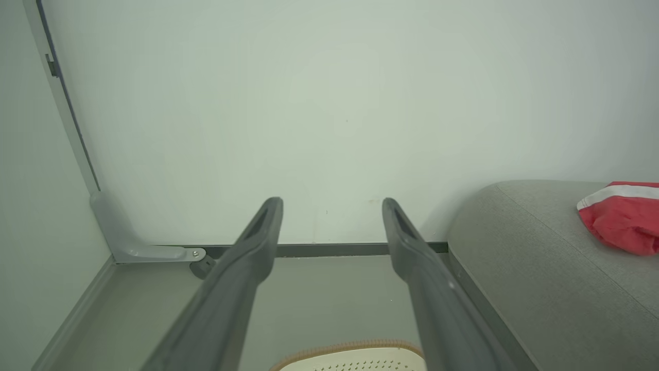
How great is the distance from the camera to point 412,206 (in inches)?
28.00

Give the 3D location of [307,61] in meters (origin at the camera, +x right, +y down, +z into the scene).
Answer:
(-0.041, -0.225, 0.471)

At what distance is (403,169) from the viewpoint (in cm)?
63.8

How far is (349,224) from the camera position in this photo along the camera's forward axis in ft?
2.343

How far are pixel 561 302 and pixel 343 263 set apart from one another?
0.485m

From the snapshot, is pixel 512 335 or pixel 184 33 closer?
pixel 184 33

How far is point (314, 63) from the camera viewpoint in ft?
1.560

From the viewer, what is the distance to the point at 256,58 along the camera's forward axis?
0.456m

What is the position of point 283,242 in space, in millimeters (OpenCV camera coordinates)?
(-127, 178, 711)

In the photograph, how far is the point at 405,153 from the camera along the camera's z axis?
2.012ft

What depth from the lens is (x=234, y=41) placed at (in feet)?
1.430

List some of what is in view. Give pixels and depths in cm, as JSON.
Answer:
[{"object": "grey sofa", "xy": [525, 257], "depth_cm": 48.7}]

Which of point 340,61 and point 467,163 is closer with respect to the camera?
point 340,61

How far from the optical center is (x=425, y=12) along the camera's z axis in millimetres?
454

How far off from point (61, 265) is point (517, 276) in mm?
877

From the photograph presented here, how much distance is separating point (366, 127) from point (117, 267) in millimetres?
703

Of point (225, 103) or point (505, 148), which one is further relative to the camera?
point (505, 148)

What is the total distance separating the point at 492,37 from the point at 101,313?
3.328ft
